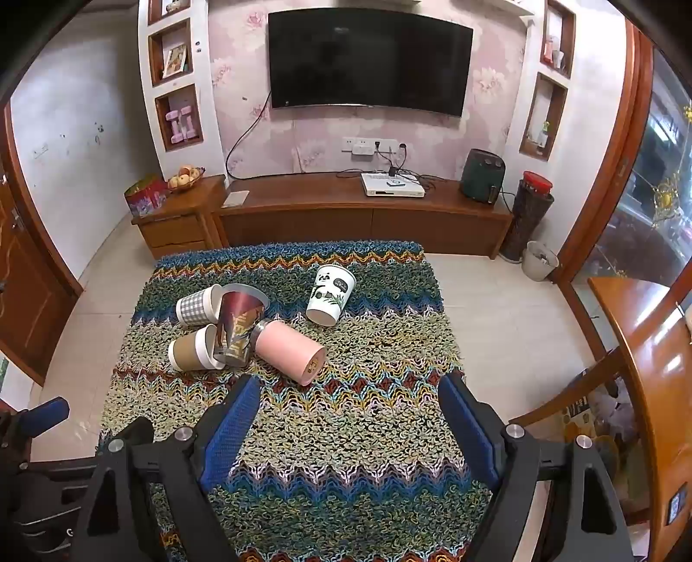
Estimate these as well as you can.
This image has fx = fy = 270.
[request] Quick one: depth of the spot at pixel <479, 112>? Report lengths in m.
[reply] 1.161 m.
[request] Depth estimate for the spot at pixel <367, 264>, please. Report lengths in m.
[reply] 0.551 m.
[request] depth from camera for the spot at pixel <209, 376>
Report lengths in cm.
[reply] 38.0 cm.
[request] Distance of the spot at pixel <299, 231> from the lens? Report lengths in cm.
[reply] 140.3 cm.
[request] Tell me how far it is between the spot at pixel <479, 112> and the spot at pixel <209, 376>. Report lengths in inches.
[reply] 71.5 in.
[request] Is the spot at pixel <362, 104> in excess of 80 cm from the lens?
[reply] Yes.
